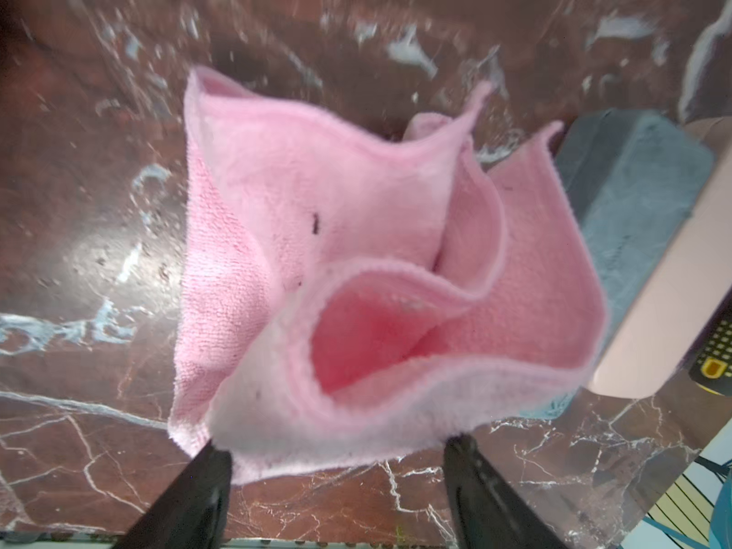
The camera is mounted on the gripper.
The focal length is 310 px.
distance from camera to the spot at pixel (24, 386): 0.139 metres
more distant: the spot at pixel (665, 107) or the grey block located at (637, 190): the spot at pixel (665, 107)
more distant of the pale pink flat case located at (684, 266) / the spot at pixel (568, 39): the pale pink flat case located at (684, 266)
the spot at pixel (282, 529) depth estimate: 0.228 metres
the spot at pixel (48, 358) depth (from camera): 0.138 metres
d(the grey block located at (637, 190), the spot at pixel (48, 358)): 0.298 metres
